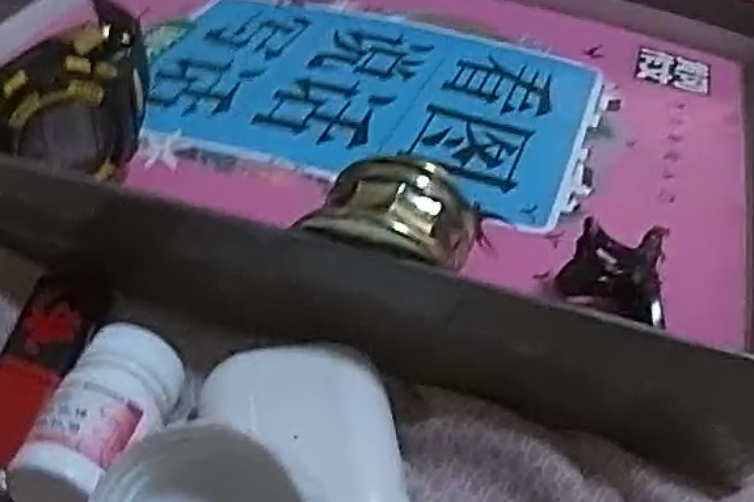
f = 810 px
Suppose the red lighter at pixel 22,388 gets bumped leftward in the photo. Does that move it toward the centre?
no
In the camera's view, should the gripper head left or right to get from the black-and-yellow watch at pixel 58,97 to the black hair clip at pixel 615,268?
right
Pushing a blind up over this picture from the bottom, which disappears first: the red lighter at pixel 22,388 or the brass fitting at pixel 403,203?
the red lighter
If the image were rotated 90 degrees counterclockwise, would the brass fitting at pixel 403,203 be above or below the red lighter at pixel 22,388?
above
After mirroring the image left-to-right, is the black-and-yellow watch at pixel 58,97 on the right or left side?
right
